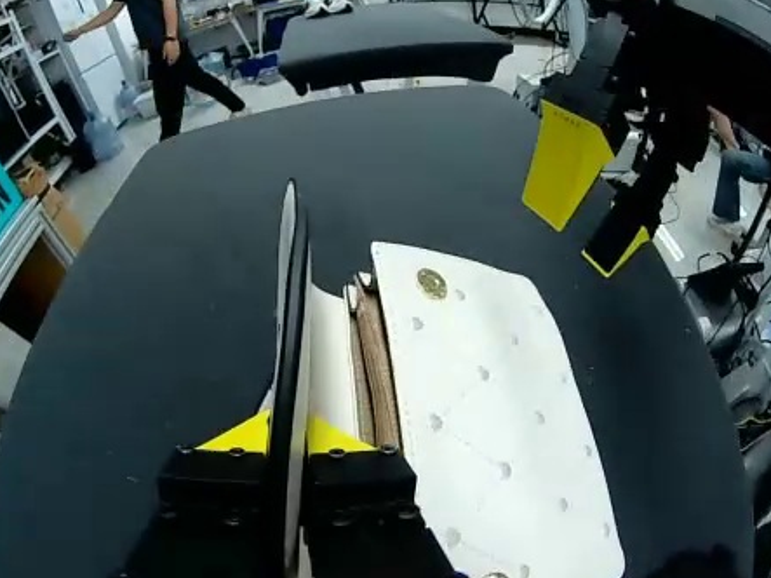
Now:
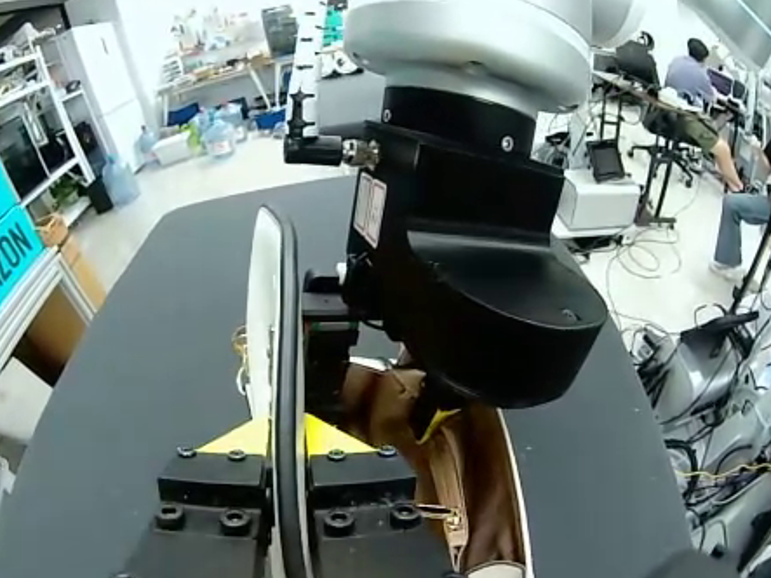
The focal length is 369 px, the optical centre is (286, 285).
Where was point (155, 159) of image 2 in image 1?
[137, 113]
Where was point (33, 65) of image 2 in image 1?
[7, 29]
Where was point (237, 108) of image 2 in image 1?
[219, 57]
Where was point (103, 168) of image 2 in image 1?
[84, 125]
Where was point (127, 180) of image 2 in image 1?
[110, 134]
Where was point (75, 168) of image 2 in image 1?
[55, 128]
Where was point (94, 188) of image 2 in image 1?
[76, 147]
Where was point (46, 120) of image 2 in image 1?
[23, 84]
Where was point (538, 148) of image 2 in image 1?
[533, 91]
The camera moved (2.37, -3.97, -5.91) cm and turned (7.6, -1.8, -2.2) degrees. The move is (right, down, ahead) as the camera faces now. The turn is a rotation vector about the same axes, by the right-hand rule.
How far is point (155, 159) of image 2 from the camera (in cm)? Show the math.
Match in image 1: (137, 113)
Lens distortion: too large to triangulate
Depth by eye ~ 419.0 cm
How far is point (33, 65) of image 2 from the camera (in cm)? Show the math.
Match in image 1: (7, 29)
Lens distortion: too large to triangulate
Depth by eye ~ 263.9 cm
